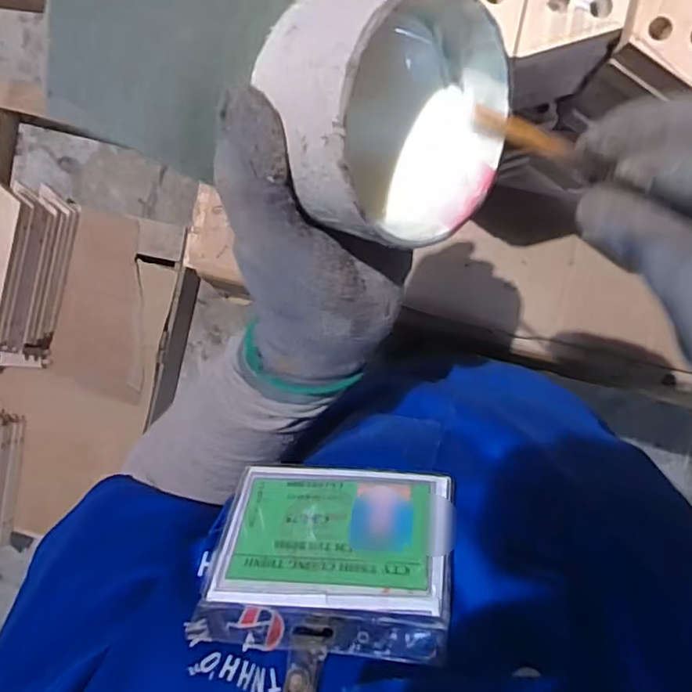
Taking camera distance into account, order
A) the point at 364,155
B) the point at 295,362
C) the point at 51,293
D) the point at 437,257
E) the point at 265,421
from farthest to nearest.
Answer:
the point at 51,293 > the point at 437,257 > the point at 265,421 > the point at 295,362 > the point at 364,155

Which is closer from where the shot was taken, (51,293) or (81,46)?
(81,46)

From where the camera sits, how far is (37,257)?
46.70 inches

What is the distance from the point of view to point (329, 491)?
10.75 inches

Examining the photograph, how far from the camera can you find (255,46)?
196 millimetres

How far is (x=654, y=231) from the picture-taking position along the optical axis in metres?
0.166

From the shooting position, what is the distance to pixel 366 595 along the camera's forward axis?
23.4 cm

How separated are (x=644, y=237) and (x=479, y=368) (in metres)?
0.315

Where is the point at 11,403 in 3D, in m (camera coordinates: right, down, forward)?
(-0.750, 0.129, 1.338)

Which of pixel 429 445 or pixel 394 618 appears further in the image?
pixel 429 445

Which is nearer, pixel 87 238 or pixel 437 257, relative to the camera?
pixel 437 257

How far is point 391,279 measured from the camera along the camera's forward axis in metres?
0.259

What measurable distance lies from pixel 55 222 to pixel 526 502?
3.942 ft

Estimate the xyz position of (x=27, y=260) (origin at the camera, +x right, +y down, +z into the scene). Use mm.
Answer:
(-616, -166, 1152)

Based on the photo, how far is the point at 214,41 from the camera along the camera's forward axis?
18.8 cm

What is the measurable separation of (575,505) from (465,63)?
20.3cm

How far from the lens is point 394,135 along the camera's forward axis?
220 mm

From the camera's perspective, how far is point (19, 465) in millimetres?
1313

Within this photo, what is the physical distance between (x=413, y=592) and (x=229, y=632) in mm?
72

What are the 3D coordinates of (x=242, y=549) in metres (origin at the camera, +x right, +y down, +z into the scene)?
(-0.045, 0.088, 0.257)

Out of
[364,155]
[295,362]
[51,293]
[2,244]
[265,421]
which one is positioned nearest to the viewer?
[364,155]

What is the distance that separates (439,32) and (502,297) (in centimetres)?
34.9

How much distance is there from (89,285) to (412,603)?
1249mm
